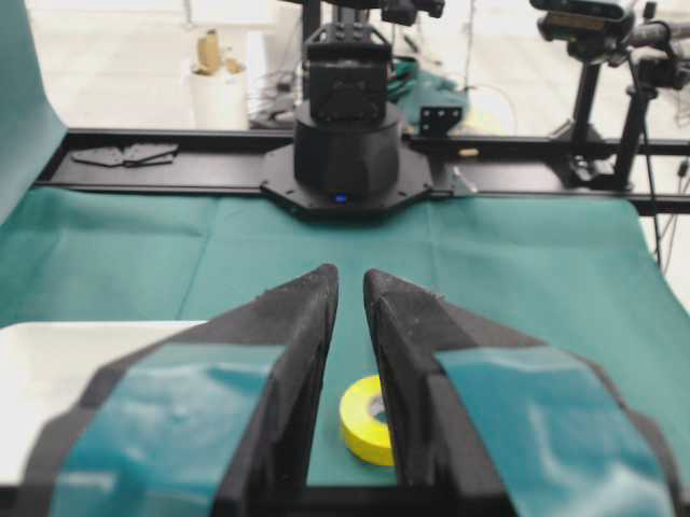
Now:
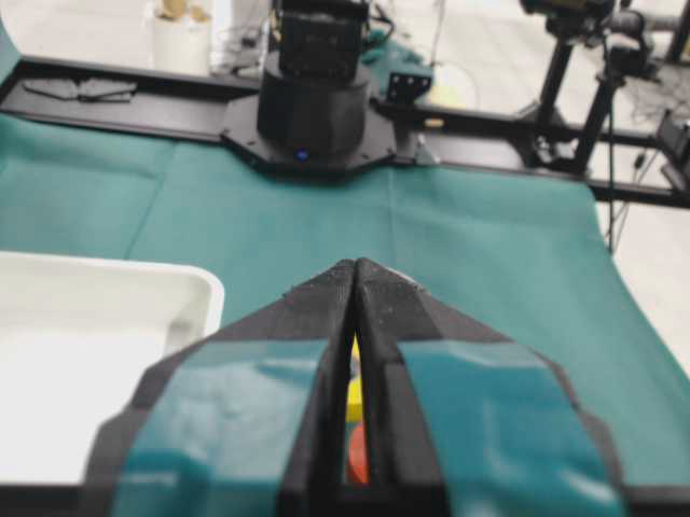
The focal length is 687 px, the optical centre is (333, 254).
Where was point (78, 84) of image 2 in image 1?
[122, 150]
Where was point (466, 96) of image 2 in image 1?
[502, 117]
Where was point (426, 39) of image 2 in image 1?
[457, 65]
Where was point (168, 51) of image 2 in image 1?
[207, 104]
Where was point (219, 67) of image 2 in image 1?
[257, 114]
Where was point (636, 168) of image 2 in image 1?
[680, 177]
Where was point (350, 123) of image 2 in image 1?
[385, 162]
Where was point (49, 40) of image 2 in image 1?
[93, 105]
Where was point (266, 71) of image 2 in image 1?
[299, 120]
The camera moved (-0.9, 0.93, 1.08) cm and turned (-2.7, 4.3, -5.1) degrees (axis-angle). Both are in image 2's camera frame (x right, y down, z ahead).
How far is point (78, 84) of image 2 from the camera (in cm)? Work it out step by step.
Same point in image 1: (122, 150)
Lens distortion: small
Corrected for the turn = (122, 150) rotated by (2.7, -4.3, 5.1) degrees = (74, 92)
Disparity in y = 92 - 84 = 8 px, too small to triangulate
Estimated depth ~ 91.5 cm
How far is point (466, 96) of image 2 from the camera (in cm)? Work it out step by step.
Same point in image 1: (502, 117)
Lens distortion: small
Corrected for the turn = (502, 117) rotated by (2.7, -4.3, 5.1) degrees = (462, 99)
Disparity in x = 462 - 466 = -4 px, too small to triangulate
Estimated depth ~ 257.8 cm
